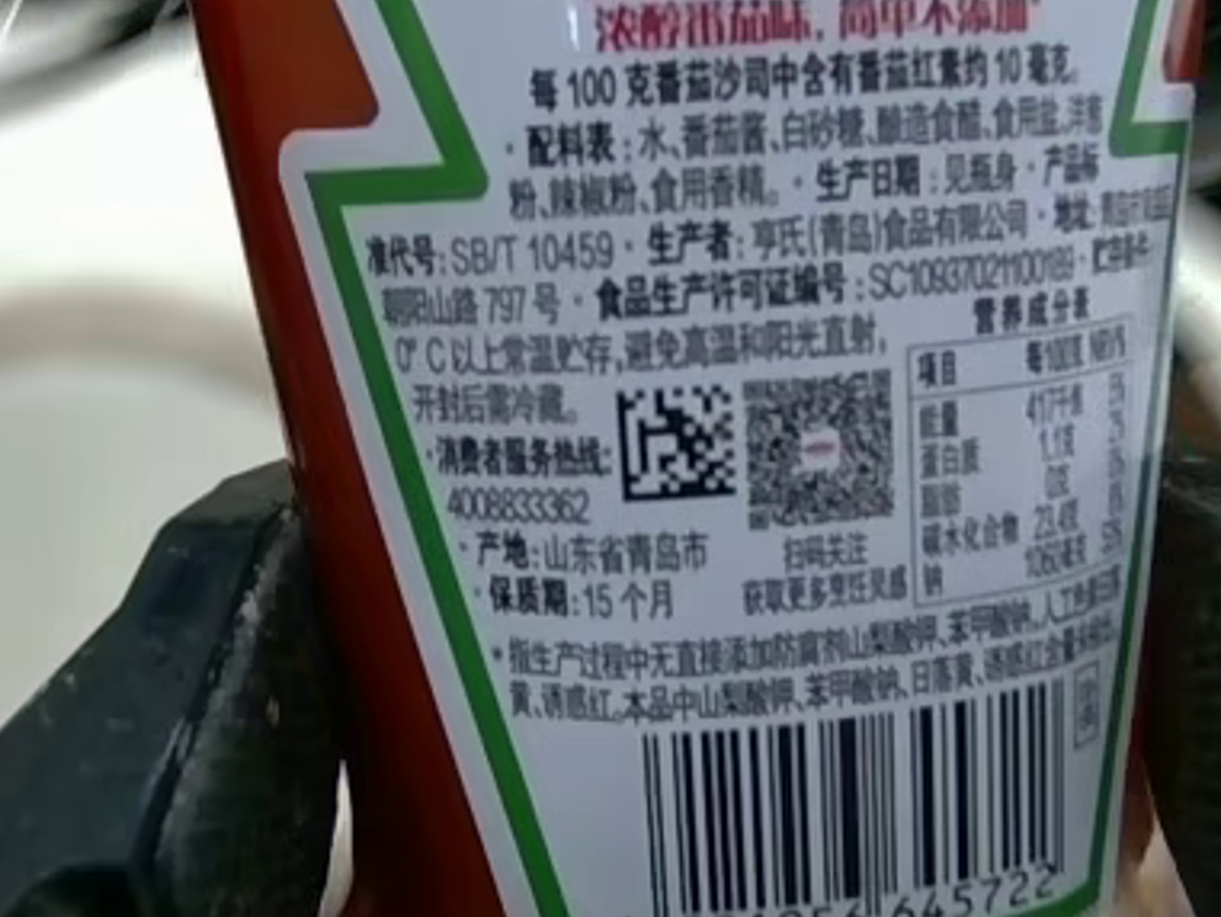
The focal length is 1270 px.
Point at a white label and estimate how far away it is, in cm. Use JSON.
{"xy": [773, 424], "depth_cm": 6.3}
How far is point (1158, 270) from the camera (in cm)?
7.1
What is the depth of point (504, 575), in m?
0.066
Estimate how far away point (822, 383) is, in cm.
6.3
